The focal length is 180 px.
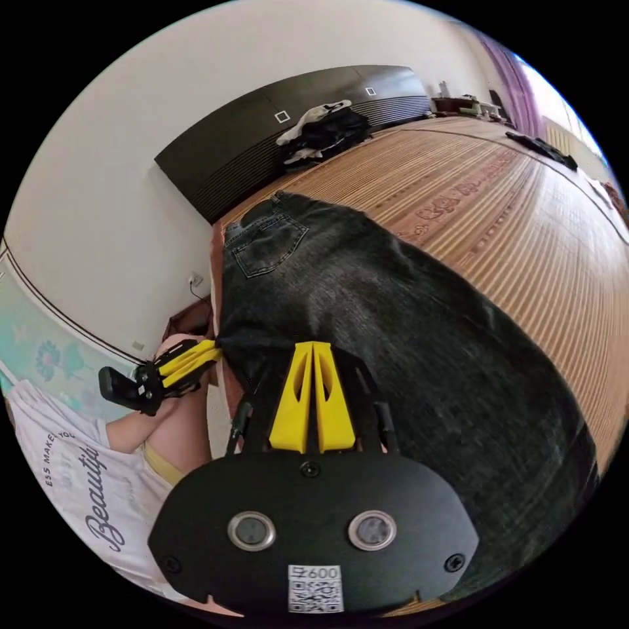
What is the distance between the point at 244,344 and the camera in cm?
28.7

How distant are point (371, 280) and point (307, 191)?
539 mm

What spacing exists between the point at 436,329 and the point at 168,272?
1.79 meters

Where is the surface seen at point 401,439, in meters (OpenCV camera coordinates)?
(0.089, 0.119, 0.159)

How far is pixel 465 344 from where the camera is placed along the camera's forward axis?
6.63 inches

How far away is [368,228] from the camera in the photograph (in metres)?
0.29

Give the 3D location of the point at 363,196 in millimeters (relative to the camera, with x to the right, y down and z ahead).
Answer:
(126, -335, 412)

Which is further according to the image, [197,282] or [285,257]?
[197,282]

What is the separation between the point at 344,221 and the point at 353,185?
0.853 ft

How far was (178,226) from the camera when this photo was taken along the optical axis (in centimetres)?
104.3

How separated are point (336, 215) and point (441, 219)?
0.689ft

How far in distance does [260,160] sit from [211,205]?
1.446ft

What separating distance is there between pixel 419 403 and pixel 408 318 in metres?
0.10

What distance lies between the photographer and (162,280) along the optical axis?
1252 mm

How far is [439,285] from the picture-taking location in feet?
0.68

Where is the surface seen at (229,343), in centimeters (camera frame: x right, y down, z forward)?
(-15.0, 3.4, 30.4)

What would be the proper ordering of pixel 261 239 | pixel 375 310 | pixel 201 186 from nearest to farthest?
1. pixel 375 310
2. pixel 261 239
3. pixel 201 186

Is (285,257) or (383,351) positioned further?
(285,257)

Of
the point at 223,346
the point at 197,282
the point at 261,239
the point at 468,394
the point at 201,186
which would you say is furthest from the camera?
the point at 197,282

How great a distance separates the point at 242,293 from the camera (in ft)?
1.20

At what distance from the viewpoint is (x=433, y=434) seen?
14.7 cm

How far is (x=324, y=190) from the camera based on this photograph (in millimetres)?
524
